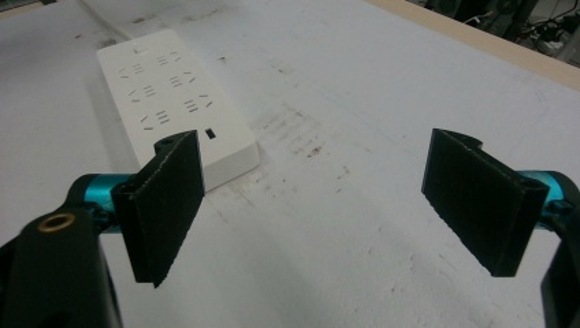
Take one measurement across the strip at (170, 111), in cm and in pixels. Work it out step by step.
Real size ≈ 8.7 cm
Endpoints: (126, 134), (218, 88)
Size in pixels = √((218 − 126)² + (134 − 88)²) = 103 px
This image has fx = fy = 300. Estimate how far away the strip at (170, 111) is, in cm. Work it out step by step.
Distance = focal length × real size ÷ size in pixels = 300 × 8.7 ÷ 103 = 25.3 cm
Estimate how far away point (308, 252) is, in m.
0.205
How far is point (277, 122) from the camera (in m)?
0.286
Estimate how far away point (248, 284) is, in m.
0.192
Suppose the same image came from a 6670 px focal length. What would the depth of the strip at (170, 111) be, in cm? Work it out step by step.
Distance = focal length × real size ÷ size in pixels = 6670 × 8.7 ÷ 103 = 563.4 cm
